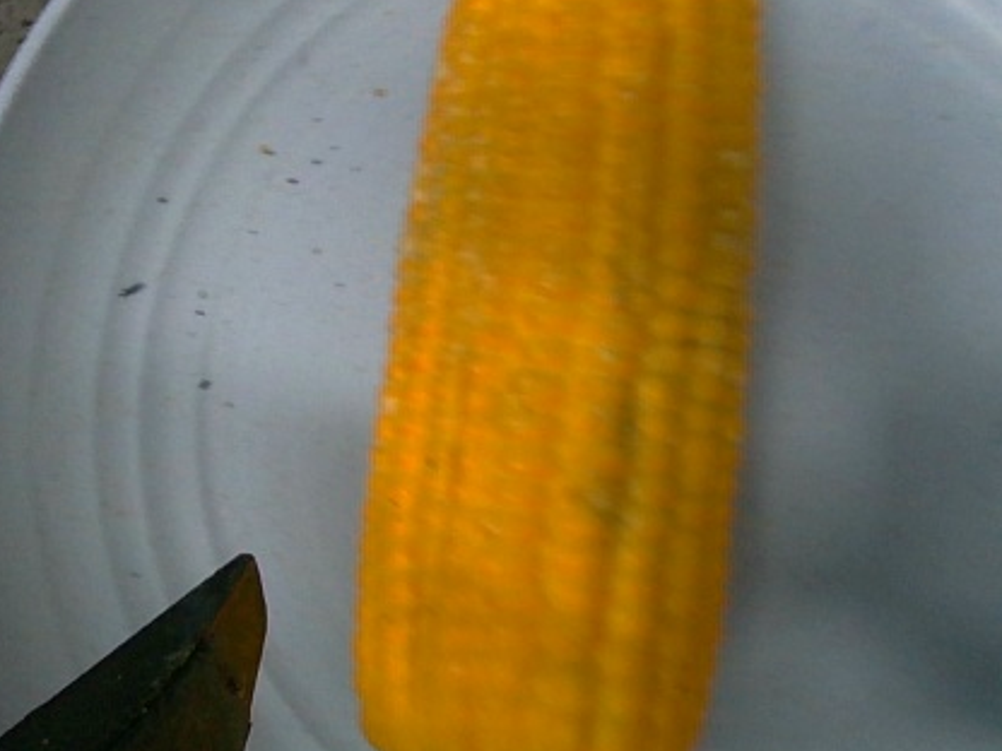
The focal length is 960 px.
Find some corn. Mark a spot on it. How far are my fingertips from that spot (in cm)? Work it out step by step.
Where the fingertips would meet: at (637, 581), depth ≈ 10.0 cm
Corn: at (552, 472), depth ≈ 11.6 cm
Ahead = object depth − fingertip depth = 11.6 − 10.0 = 1.6 cm
Right of the fingertips ≈ -0.9 cm
Down from the fingertips ≈ -0.9 cm
Total distance = √(ahead² + right² + down²) = √(1.6² + (-0.9)² + (-0.9)²) = 2.0 cm
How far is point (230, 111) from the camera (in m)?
0.161
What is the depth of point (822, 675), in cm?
15.5
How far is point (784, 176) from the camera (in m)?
0.163
